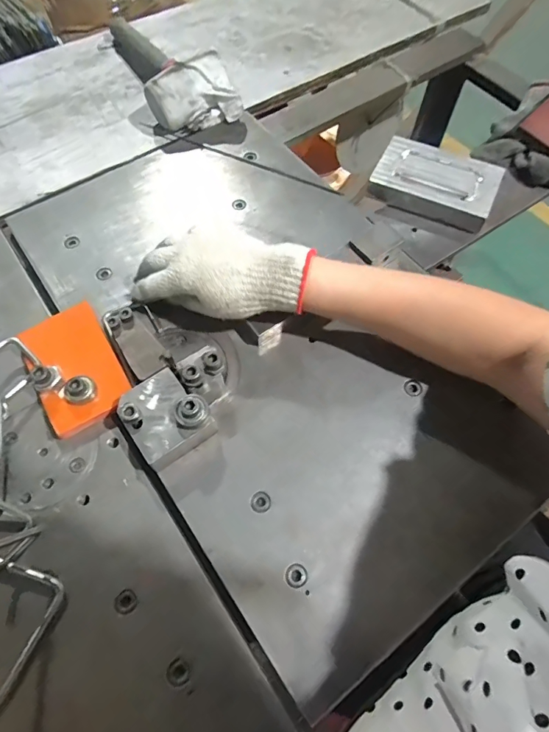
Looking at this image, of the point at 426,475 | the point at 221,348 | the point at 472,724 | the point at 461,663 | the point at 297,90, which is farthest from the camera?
the point at 297,90

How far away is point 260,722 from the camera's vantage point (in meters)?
0.303

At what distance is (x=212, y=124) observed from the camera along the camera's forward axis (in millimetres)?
590

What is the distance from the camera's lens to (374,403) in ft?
1.342

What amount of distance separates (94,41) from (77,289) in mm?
499

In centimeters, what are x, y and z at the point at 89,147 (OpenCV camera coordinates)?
(-25.0, -29.5, 57.9)

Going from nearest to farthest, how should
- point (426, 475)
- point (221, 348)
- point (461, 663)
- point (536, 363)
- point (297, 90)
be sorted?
point (461, 663) → point (536, 363) → point (426, 475) → point (221, 348) → point (297, 90)

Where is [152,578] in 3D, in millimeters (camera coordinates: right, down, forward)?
(-97, 170, 342)

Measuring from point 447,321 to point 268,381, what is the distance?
0.172 m

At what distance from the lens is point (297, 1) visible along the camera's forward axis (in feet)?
2.571

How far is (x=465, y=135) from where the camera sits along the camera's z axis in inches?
34.89

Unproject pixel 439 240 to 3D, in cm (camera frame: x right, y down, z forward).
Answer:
(19.4, -14.8, 50.3)

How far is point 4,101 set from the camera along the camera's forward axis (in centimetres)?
63.5

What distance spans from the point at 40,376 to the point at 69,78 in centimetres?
53.5

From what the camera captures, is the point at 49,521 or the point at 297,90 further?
the point at 297,90

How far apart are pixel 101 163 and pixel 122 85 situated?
179 millimetres

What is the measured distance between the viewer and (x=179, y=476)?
375 millimetres

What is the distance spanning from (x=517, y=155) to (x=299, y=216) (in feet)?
1.017

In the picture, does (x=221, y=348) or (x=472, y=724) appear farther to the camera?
(x=221, y=348)

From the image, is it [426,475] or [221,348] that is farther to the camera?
[221,348]

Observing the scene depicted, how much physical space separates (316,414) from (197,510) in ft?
0.453

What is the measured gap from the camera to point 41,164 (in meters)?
0.558

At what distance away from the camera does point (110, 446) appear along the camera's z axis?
1.276 ft
